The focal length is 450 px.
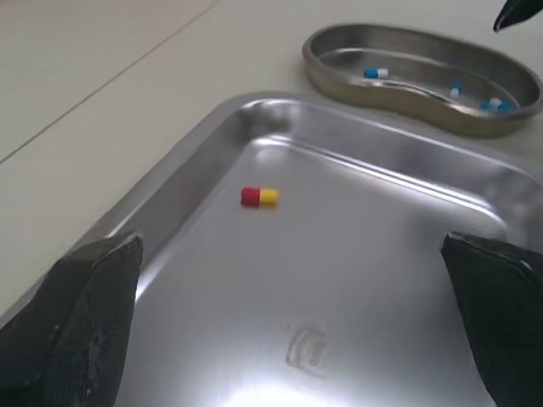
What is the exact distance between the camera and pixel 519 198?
0.248 metres

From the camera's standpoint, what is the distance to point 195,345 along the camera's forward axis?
0.187 m

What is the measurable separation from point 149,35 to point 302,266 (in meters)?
0.276

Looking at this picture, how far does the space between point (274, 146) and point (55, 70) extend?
0.188 meters

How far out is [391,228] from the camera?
245 millimetres

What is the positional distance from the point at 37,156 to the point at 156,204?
0.337 ft

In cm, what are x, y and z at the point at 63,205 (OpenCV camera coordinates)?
(-11.3, 0.1, 23.8)

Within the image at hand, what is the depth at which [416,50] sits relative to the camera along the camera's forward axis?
1.261ft

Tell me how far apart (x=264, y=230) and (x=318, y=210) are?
0.034m

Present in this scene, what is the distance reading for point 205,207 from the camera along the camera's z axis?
0.800 feet

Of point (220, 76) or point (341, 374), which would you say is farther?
point (220, 76)

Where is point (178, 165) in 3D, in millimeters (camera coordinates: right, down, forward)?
(-48, -20, 231)

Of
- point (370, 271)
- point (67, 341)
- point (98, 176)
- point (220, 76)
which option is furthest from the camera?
point (220, 76)

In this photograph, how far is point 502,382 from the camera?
0.079 metres

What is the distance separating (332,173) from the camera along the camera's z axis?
273 mm

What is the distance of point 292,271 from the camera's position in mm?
219

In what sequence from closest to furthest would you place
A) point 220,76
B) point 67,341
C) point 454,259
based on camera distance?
point 67,341 → point 454,259 → point 220,76

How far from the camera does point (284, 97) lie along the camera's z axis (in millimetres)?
286

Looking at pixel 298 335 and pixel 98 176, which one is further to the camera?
pixel 98 176

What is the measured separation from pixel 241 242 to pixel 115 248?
145mm

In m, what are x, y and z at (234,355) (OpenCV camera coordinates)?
(-0.015, 0.063, 0.185)

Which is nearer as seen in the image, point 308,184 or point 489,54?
point 308,184
